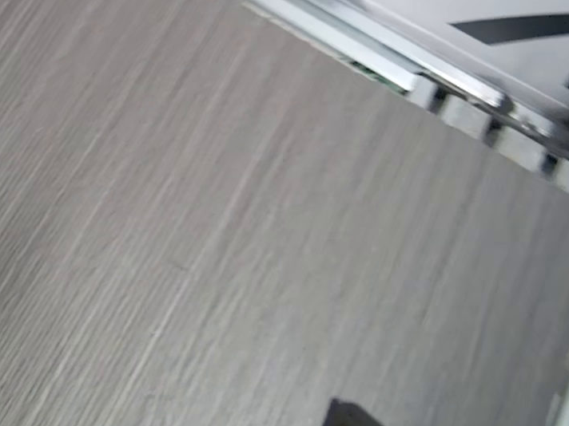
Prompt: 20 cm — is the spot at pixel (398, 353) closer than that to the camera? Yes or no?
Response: no

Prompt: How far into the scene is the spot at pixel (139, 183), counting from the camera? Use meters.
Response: Roughly 0.255 m from the viewpoint.

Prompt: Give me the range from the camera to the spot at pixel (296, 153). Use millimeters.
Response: Depth: 285 mm.

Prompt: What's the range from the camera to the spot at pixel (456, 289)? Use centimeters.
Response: Maybe 29.9 cm.

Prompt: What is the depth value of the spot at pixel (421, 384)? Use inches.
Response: The depth is 11.2 in.

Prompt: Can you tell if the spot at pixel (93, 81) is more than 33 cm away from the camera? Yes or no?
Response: no

